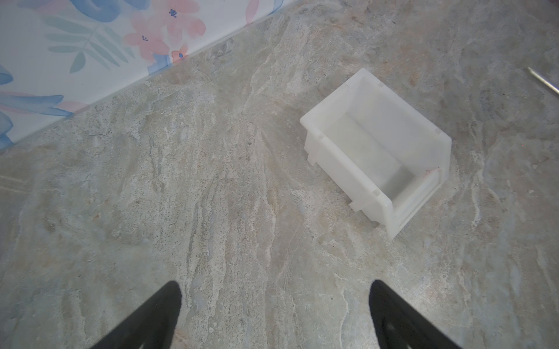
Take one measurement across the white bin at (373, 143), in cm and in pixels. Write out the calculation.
Physical size ~ 18.9 cm
Edges: (321, 101), (428, 198)
Size in pixels = sqrt((428 - 321)**2 + (198 - 101)**2) = 144 px
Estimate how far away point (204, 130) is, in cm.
33.1
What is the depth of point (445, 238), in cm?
26.7
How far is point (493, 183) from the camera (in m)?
0.283
